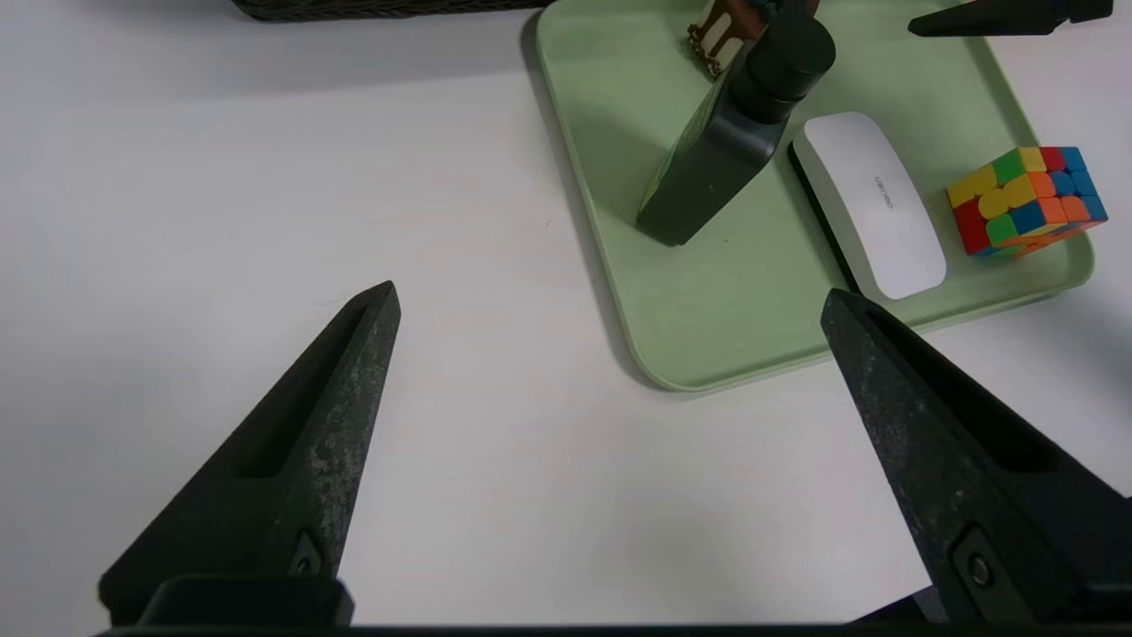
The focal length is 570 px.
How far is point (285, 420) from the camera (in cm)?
8.5
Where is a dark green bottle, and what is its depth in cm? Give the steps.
Pixel: (721, 153)
Edge pixels: (702, 103), (774, 150)
Size in pixels = sqrt((774 - 702)^2 + (150 - 103)^2) = 86 px
True size: about 4.0 cm
Depth = focal length * true size / size in pixels = 570 * 4.0 / 86 = 26.5 cm
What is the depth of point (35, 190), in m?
0.28
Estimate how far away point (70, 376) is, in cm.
25.8
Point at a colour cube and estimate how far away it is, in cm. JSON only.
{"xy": [1023, 202], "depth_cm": 36.3}
